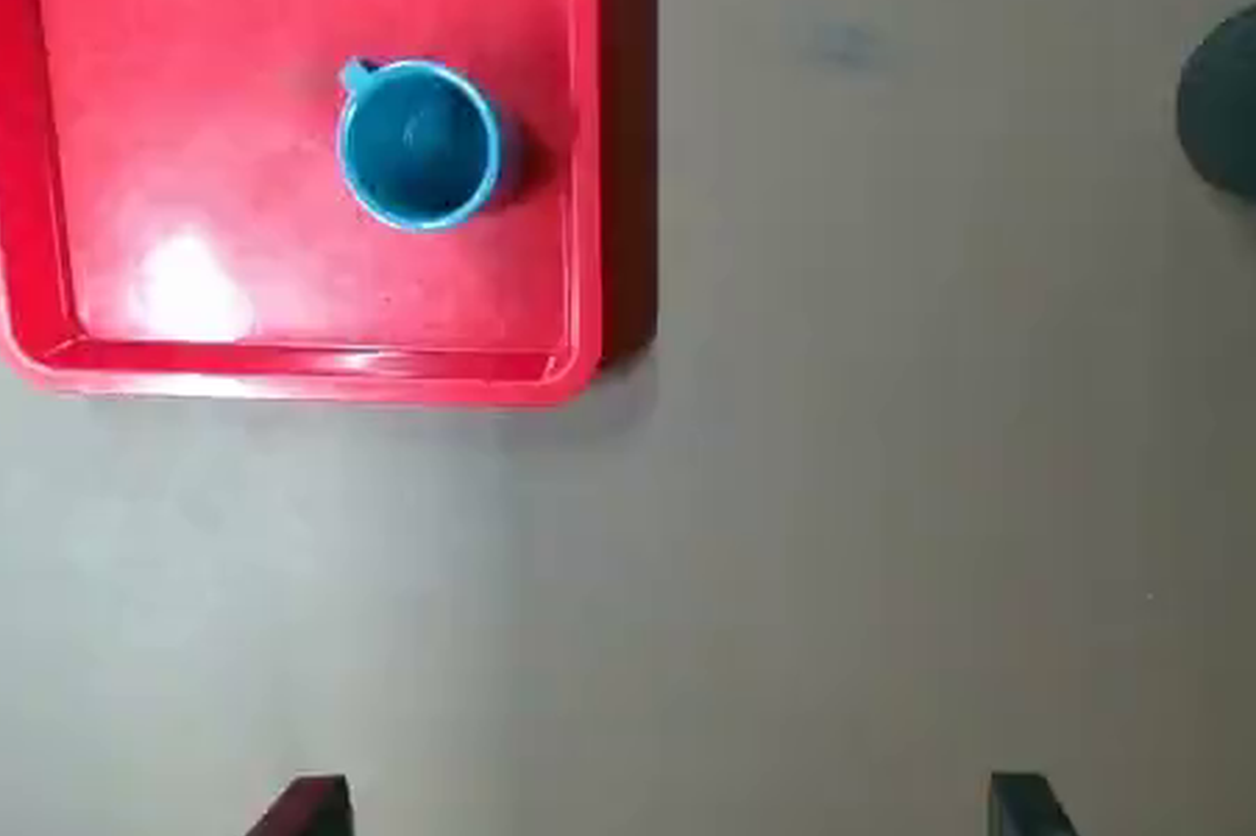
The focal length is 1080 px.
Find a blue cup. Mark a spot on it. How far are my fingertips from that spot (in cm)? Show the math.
Where the fingertips would meet: pixel (680, 784), depth ~ 15.6 cm
Blue cup: pixel (421, 137), depth ~ 54.4 cm
Ahead = object depth - fingertip depth = 54.4 - 15.6 = 38.8 cm
Right of the fingertips ~ -15.2 cm
Down from the fingertips ~ -19.0 cm
Straight-line distance = sqrt(ahead**2 + right**2 + down**2) = sqrt(38.8**2 + (-15.2)**2 + (-19.0)**2) = 45.8 cm
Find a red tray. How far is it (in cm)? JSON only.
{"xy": [157, 12], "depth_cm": 55.4}
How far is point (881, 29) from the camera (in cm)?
52.6
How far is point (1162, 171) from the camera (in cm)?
52.8
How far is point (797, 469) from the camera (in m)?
0.576
